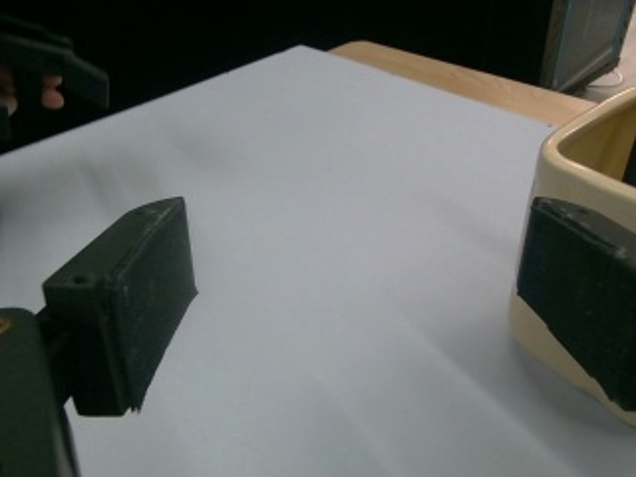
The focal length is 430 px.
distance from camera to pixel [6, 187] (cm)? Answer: I'd estimate 43.9 cm.
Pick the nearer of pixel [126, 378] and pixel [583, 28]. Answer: Pixel [126, 378].
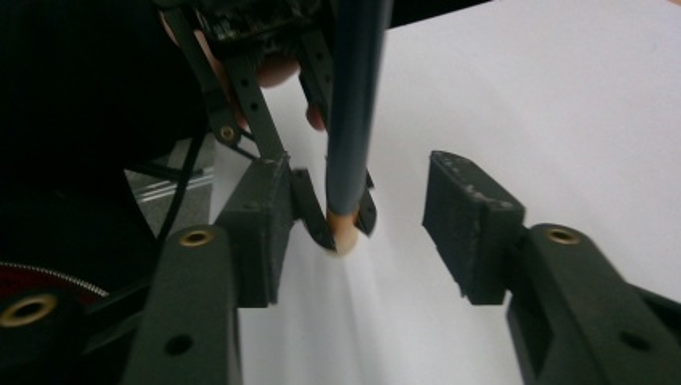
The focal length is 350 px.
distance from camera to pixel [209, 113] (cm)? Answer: I'd estimate 14.2 cm.
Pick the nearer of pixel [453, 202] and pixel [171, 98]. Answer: Pixel [453, 202].
